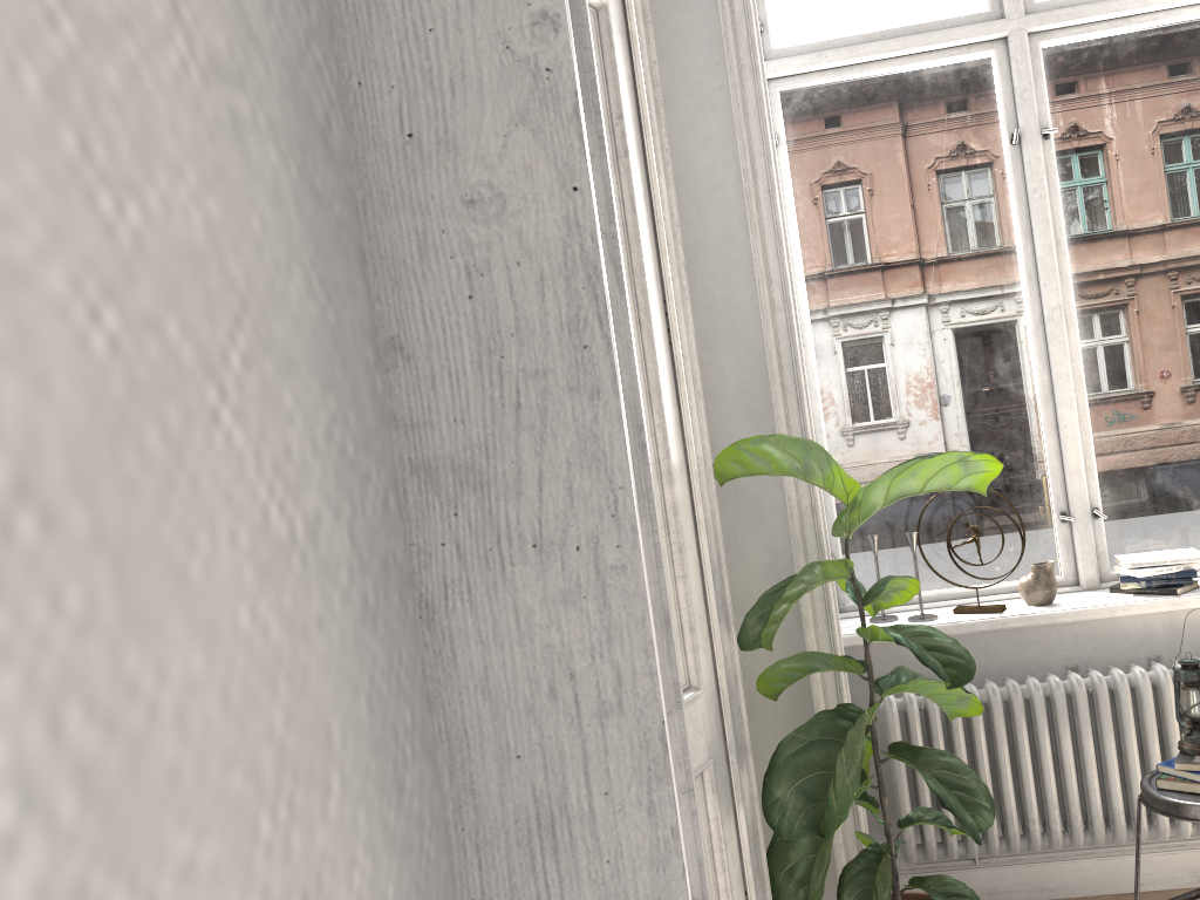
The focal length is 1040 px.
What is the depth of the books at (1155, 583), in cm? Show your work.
Opposite edges: (1120, 584), (1195, 578)
Physical span: about 24.5 cm
Span in pixels = sqrt((1195 - 1120)^2 + (584 - 578)^2) = 75 px
Distance = focal length * physical span / span in pixels = 1040 * 24.5 / 75 = 339.7 cm
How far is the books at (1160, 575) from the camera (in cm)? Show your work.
Opposite edges: (1119, 578), (1197, 574)
Physical span: about 25.2 cm
Span in pixels = sqrt((1197 - 1119)^2 + (578 - 574)^2) = 78 px
Distance = focal length * physical span / span in pixels = 1040 * 25.2 / 78 = 336.0 cm
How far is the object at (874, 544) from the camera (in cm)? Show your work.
Opposite edges: (868, 535), (889, 621)
Physical span: about 29.8 cm
Span in pixels = sqrt((889 - 868)^2 + (621 - 535)^2) = 89 px
Distance = focal length * physical span / span in pixels = 1040 * 29.8 / 89 = 348.2 cm
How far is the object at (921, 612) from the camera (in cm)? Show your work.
Opposite edges: (917, 531), (919, 622)
Physical span: about 30.3 cm
Span in pixels = sqrt((919 - 917)^2 + (622 - 531)^2) = 91 px
Distance = focal length * physical span / span in pixels = 1040 * 30.3 / 91 = 346.3 cm
